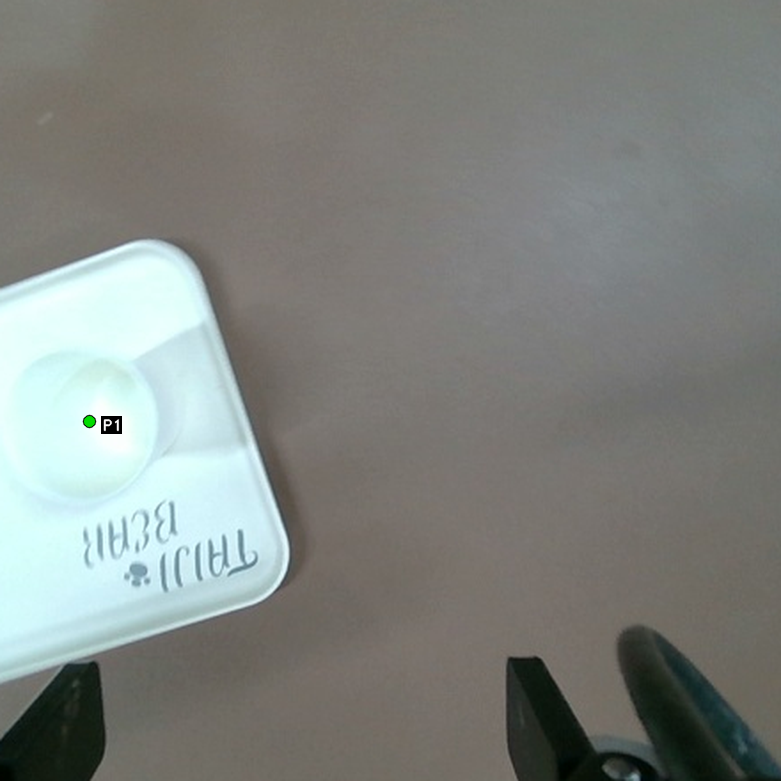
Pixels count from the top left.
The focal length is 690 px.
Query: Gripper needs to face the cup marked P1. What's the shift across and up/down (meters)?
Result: left by 0.141 m and up by 0.030 m
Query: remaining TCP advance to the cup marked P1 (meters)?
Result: 0.250 m
